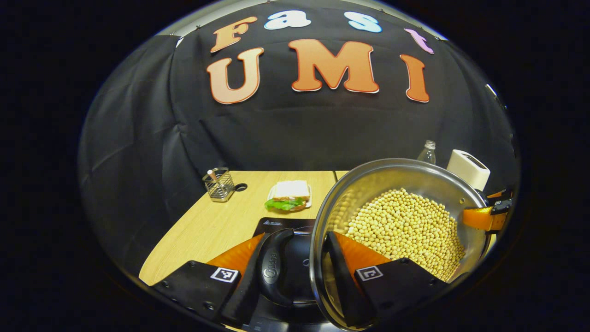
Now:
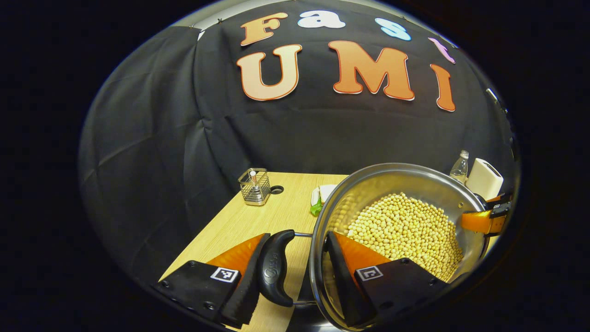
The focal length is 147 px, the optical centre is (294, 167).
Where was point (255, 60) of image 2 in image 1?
[222, 66]
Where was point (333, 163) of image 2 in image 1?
[298, 160]
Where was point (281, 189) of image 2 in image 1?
[245, 186]
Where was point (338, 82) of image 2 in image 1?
[296, 81]
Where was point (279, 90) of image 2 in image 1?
[242, 93]
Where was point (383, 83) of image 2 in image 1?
[343, 77]
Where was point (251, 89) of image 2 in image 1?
[219, 93]
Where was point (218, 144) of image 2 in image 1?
[193, 147]
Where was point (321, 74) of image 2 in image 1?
[282, 74]
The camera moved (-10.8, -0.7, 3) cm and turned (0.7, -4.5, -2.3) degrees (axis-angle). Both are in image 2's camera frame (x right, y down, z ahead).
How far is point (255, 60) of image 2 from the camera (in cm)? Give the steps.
Same point in image 1: (222, 66)
Lens distortion: too large to triangulate
Depth by eye: about 49.3 cm
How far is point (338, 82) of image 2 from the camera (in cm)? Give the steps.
Same point in image 1: (296, 81)
Lens distortion: too large to triangulate
Depth by eye: about 48.5 cm
